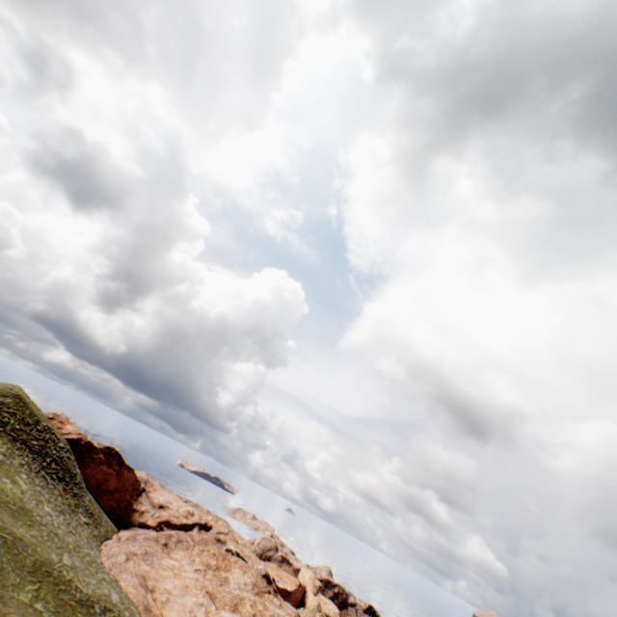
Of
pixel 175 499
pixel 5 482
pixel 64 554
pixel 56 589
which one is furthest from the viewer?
pixel 175 499

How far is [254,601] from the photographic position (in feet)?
129

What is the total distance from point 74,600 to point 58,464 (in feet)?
74.3

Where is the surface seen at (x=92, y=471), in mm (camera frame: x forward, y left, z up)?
(50000, 35078, -26484)

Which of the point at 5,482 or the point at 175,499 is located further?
the point at 175,499

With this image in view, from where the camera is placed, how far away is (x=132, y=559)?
3428cm

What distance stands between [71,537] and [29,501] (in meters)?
5.54

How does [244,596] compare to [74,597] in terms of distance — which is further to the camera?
[244,596]

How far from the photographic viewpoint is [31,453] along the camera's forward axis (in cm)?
3531

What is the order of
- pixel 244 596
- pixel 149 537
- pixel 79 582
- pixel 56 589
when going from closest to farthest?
pixel 56 589
pixel 79 582
pixel 244 596
pixel 149 537

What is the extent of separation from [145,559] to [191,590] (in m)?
6.58

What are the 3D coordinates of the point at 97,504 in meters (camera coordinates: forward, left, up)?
(45.38, 30.98, -28.86)

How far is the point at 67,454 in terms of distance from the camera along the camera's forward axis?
133 feet

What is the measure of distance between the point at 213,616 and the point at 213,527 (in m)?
43.1

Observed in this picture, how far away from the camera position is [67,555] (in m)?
25.3

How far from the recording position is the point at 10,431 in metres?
34.8

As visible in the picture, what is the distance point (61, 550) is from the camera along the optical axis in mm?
25094

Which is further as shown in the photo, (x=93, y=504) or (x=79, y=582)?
(x=93, y=504)

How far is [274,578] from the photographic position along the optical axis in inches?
2482

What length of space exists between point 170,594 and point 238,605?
8959 mm

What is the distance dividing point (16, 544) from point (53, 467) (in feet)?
66.6

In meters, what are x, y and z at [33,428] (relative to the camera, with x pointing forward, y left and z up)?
(38.06, 33.96, -14.81)

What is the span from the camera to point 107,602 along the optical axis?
2381cm
